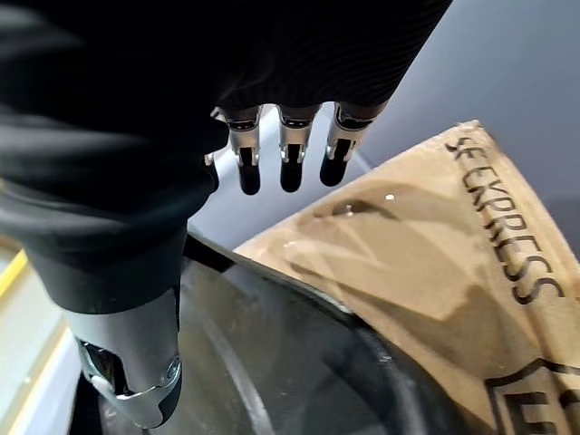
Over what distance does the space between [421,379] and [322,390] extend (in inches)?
1.42

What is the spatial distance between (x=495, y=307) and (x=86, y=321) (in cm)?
12.4

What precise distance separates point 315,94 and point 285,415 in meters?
0.115

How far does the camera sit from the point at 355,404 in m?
0.102

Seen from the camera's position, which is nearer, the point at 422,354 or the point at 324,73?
the point at 324,73

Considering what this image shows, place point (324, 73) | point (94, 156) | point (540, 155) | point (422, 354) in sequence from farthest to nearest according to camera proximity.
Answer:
1. point (540, 155)
2. point (422, 354)
3. point (324, 73)
4. point (94, 156)

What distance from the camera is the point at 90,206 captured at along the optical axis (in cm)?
5.1

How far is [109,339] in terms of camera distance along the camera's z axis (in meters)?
0.070

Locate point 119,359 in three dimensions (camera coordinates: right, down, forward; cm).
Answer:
(-4.1, 3.3, 7.4)

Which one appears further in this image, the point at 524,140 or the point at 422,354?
the point at 524,140

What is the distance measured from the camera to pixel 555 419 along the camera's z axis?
7.7cm

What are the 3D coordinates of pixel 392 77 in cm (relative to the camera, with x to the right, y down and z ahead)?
(3.1, -4.1, 7.7)

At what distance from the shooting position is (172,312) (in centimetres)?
7.6

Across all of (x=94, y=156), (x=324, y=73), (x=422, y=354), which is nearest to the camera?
(x=94, y=156)

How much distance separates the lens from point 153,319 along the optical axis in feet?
0.237

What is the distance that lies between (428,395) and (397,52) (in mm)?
98

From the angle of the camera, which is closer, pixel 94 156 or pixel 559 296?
pixel 94 156

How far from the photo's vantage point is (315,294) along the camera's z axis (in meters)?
0.125

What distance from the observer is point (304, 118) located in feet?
0.389

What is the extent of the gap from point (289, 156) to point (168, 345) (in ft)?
0.335

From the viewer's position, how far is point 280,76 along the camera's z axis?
2.82 inches

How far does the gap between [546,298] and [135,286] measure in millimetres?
119

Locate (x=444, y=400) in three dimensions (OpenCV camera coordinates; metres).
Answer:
(0.053, 0.054, 0.091)
